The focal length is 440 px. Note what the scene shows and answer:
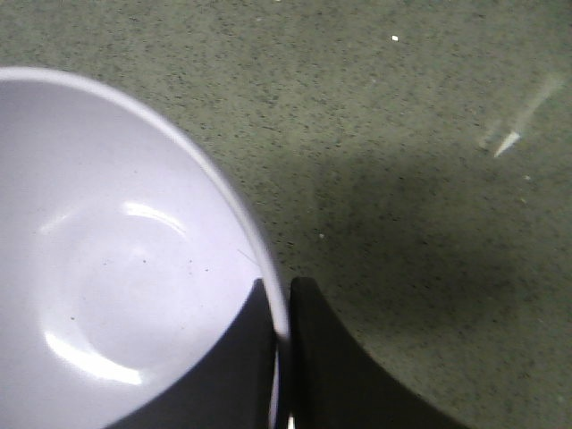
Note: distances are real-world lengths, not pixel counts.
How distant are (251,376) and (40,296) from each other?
123 millimetres

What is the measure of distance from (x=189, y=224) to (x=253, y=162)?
0.22 m

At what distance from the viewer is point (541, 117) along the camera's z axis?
35.8 centimetres

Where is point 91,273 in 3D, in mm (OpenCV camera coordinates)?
(-71, 26, 162)

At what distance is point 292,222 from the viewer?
35.3 cm

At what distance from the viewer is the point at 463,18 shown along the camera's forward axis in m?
0.39

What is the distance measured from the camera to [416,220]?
343 millimetres

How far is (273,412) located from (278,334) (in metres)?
0.02

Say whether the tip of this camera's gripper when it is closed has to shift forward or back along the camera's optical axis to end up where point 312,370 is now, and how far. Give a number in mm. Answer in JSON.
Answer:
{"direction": "back", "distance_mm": 44}

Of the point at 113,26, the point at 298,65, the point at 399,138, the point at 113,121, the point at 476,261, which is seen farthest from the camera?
the point at 113,26

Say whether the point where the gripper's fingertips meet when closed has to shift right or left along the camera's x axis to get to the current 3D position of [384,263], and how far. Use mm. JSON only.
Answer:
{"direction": "right", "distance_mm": 74}

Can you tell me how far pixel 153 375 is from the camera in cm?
15.7

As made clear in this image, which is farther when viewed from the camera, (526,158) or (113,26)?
(113,26)

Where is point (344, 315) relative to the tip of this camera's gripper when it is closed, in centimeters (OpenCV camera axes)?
(4.3, 5.6, 20.8)

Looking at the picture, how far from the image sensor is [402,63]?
0.39m

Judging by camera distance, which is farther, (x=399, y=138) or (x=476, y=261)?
(x=399, y=138)

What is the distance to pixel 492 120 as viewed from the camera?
36.1 centimetres

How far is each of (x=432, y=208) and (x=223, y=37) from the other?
0.793ft

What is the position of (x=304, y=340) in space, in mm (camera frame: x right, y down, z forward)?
(3, 27, 86)

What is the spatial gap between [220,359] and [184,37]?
39.1 cm

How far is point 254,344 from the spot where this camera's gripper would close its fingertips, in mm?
38

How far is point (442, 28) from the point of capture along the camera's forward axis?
15.41 inches

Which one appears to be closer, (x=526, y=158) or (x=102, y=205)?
(x=102, y=205)

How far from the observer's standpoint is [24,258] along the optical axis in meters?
0.16

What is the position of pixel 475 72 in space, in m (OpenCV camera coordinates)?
(0.159, -0.107, 0.375)

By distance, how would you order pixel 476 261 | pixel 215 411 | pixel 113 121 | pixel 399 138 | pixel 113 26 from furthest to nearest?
pixel 113 26, pixel 399 138, pixel 476 261, pixel 113 121, pixel 215 411

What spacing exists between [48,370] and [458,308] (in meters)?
0.27
